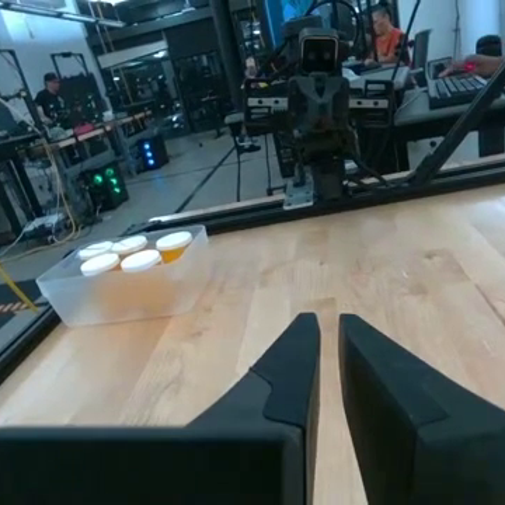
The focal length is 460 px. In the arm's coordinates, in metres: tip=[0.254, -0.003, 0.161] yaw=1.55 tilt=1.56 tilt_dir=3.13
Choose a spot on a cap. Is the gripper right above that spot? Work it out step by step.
Cap: pixel (142, 260)
Spot straight below the gripper: below the picture
Error right in the picture: about -0.201 m
Error up in the picture: about 0.385 m
Picture right, in the arm's axes = (cos(yaw), sin(yaw)) = (cos(1.55), sin(1.55)) = (0.021, 1.000)
Picture up, in the arm's axes = (-sin(yaw), cos(yaw)) = (-1.000, 0.021)
Move = error right * picture right + error up * picture up = -0.201 * (0.021, 1.000) + 0.385 * (-1.000, 0.021) = (-0.389, -0.193) m
New position = tip + move = (0.254, -0.003) + (-0.389, -0.193) = (-0.135, -0.196) m
Length of the move = sqrt((-0.389)^2 + (-0.193)^2) = 0.434 m
Lined up (within 0.02 m)? 0.434 >= 0.02, so no
